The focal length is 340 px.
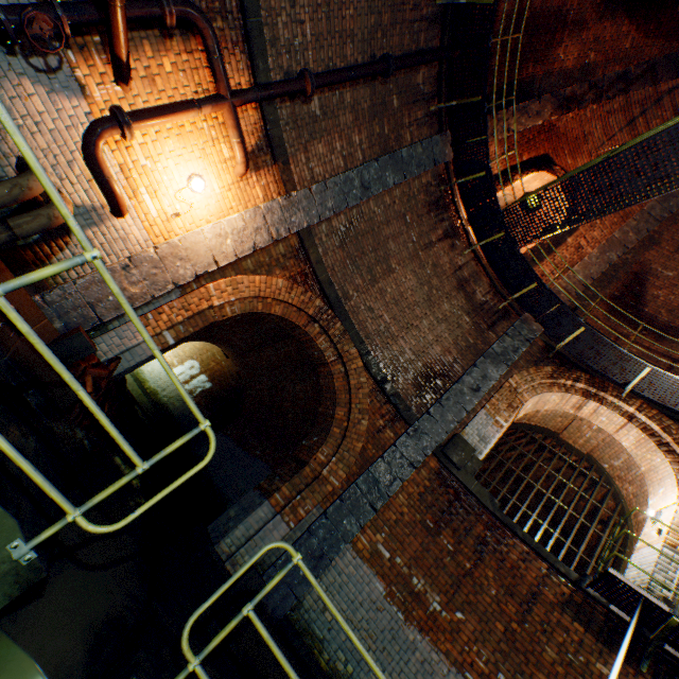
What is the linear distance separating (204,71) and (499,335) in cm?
861

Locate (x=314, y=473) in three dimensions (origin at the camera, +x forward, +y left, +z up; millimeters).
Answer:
(6617, 486, -2616)

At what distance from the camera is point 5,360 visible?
11.3ft

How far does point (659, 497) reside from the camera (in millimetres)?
7410

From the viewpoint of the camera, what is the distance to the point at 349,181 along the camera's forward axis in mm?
7102

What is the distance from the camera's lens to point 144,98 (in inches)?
181

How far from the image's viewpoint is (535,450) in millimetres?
11992

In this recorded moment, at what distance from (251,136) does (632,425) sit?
34.4 ft

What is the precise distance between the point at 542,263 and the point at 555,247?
756 millimetres

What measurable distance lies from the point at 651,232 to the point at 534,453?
8.02 m

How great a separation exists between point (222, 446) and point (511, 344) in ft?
37.0

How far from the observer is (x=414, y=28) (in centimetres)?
700

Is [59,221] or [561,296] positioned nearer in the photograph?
[59,221]

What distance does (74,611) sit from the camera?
281 centimetres

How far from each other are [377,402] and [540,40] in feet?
34.3

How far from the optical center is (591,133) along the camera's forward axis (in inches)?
409

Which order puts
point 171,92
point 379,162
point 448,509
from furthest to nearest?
1. point 379,162
2. point 448,509
3. point 171,92

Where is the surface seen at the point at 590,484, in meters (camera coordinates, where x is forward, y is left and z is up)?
(10.72, -7.92, -4.57)

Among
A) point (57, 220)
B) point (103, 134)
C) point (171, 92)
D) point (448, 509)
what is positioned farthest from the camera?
point (448, 509)

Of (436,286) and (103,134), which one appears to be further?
(436,286)

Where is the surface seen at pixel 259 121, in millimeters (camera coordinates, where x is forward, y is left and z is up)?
(5727, 1351, 3678)

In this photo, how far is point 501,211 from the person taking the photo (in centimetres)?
873
